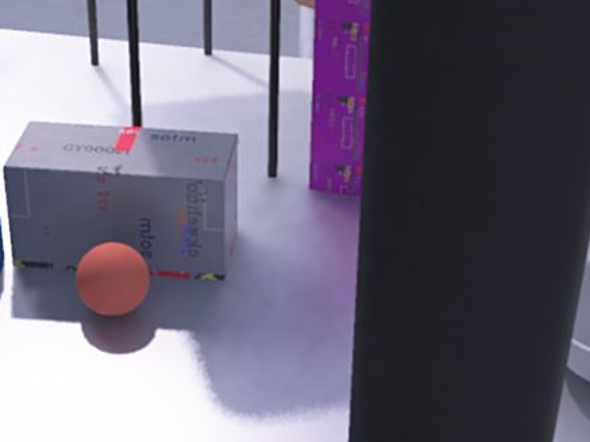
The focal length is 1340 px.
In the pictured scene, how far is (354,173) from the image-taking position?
36.05 inches

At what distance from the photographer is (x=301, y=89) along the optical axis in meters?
1.068

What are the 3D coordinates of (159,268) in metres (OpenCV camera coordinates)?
(-0.083, 0.030, 0.830)

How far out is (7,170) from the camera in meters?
0.804

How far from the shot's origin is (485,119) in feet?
0.939

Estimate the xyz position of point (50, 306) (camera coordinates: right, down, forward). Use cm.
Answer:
(-14.6, 5.1, 80.4)

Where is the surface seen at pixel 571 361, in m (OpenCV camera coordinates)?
(0.151, 0.077, 0.727)

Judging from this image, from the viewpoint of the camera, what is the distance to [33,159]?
810mm

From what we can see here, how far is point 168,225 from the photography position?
2.669 ft

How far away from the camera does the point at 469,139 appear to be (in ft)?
0.953

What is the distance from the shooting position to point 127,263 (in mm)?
776

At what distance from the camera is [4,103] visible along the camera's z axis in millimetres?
1034

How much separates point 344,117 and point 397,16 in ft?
2.006

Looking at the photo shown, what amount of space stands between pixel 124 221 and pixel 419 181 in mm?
529
